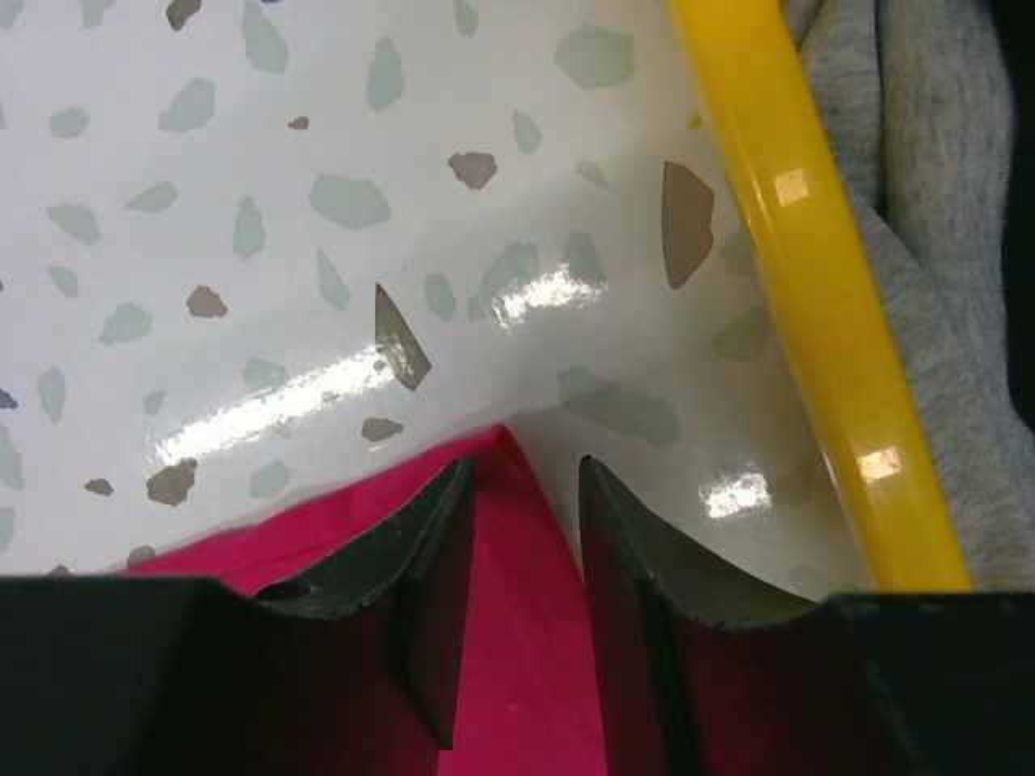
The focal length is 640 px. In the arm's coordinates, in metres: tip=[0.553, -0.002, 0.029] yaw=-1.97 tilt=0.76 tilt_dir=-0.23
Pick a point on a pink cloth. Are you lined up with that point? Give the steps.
Pink cloth: at (529, 710)
Where the gripper would land if it went straight down: (531, 464)
Error right in the picture ≈ 0.000 m
Error up in the picture ≈ -0.069 m
Picture right, in the arm's axes = (cos(yaw), sin(yaw)) = (cos(-1.97), sin(-1.97)) = (-0.389, -0.921)
Picture up, in the arm's axes = (-sin(yaw), cos(yaw)) = (0.921, -0.389)
Move = error right * picture right + error up * picture up = 0.000 * (-0.389, -0.921) + (-0.069) * (0.921, -0.389) = (-0.064, 0.027) m
Target = tip + move = (0.553, -0.002) + (-0.064, 0.027) = (0.489, 0.025) m
Length of the move = sqrt((-0.064)^2 + 0.027^2) = 0.069 m
Lined up (within 0.02 m)? 0.069 >= 0.02, so no
